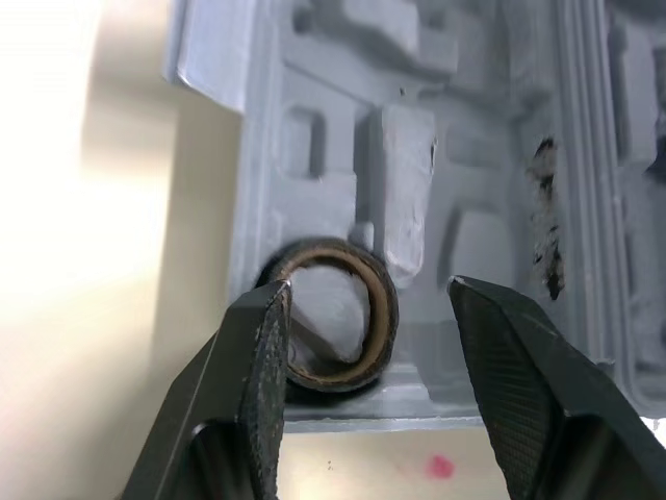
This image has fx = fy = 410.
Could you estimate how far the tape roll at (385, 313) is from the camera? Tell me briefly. Approximately 4.4 in.
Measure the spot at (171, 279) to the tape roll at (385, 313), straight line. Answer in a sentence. I'd say 2.3 in.
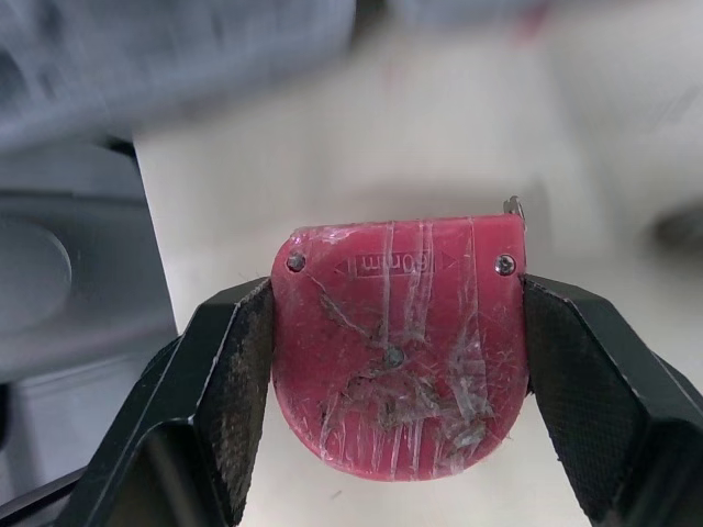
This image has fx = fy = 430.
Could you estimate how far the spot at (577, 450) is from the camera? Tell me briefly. Approximately 2.8 in.
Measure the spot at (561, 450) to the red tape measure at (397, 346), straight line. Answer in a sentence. I'd say 1.4 in.
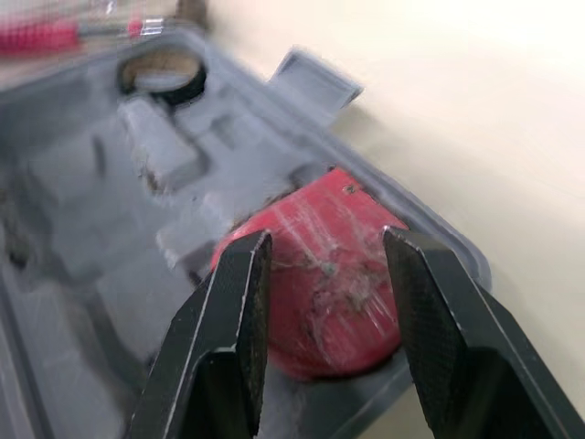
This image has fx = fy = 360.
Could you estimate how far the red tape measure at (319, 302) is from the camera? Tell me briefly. Approximately 3.7 in.
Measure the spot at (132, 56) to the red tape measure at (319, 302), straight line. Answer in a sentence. I'd say 6.5 in.
